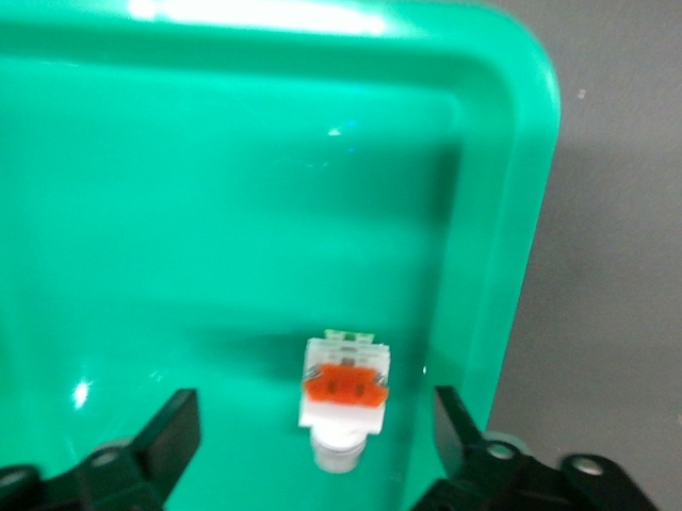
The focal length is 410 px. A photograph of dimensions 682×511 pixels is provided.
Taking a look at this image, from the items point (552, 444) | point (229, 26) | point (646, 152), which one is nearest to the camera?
point (229, 26)

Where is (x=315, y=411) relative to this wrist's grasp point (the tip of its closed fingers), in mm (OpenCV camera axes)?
(-2, 6, 21)

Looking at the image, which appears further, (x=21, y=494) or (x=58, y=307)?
(x=58, y=307)

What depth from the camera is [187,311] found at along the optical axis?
20.3 centimetres

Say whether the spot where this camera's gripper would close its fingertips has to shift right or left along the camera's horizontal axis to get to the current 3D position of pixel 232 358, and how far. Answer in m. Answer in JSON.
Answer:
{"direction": "left", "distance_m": 0.047}

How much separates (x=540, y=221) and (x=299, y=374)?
0.137 m

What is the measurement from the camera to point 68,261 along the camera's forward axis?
0.196 meters

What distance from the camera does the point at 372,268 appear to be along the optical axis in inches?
7.47

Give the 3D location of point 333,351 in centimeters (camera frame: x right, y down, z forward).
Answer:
(-0.5, 4.1, 18.6)

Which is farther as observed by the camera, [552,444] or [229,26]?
[552,444]

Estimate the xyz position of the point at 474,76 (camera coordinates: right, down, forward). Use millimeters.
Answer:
(45, -63, 141)

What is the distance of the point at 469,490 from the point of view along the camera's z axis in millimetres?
86

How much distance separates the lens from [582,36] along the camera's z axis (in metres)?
0.152

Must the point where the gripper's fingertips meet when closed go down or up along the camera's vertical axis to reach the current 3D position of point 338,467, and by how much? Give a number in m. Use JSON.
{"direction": "down", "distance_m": 0.039}

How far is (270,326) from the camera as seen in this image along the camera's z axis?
0.668 ft

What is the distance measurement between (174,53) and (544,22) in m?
0.137

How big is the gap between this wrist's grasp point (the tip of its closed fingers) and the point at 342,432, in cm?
3.4

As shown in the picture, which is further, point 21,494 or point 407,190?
point 407,190

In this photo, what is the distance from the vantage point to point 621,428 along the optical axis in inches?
8.59

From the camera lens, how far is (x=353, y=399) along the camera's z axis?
18.0cm

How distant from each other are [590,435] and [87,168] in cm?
28.3

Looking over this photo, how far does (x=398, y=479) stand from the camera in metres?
0.235

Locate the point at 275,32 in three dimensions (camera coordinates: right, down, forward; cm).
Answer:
(-2.3, -7.5, 13.6)

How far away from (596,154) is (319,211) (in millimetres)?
117

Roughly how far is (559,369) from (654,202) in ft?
0.293

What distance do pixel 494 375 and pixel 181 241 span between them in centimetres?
15.0

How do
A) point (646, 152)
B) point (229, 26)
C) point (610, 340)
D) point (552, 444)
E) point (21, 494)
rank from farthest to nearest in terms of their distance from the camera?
point (552, 444) > point (610, 340) > point (646, 152) > point (229, 26) > point (21, 494)
